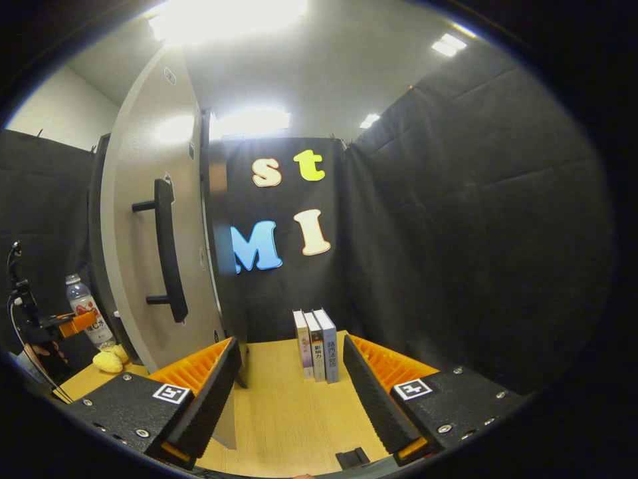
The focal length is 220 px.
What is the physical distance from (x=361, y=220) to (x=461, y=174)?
2.024 ft

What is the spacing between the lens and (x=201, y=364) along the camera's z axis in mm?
89

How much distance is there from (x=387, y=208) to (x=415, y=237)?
23.5cm

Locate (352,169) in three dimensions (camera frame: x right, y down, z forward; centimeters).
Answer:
(21.3, -47.5, 122.0)

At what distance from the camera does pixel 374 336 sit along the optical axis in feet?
2.994

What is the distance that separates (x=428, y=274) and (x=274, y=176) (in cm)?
99.4

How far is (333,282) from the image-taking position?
1089 millimetres

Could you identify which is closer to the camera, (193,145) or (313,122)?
(193,145)

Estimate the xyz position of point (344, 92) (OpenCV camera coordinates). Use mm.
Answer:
(407, -2079, 2067)

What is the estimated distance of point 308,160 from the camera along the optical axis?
50.27 inches

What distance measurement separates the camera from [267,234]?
3.584 ft

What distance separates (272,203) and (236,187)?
9.03 inches

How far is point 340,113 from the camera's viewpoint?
2504 millimetres

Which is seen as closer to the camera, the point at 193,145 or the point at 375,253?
the point at 193,145

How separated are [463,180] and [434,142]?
0.209 metres

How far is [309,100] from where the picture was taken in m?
2.193

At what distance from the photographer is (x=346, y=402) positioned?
43.0 cm

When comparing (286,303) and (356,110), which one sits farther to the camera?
(356,110)

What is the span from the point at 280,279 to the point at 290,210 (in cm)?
42.9

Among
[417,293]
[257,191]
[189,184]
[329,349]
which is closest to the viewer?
[189,184]

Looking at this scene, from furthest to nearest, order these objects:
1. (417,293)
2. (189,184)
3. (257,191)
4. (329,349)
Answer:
(257,191) > (417,293) > (329,349) > (189,184)

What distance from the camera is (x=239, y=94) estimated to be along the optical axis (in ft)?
6.030

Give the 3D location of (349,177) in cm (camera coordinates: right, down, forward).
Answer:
(19.3, -42.0, 122.0)
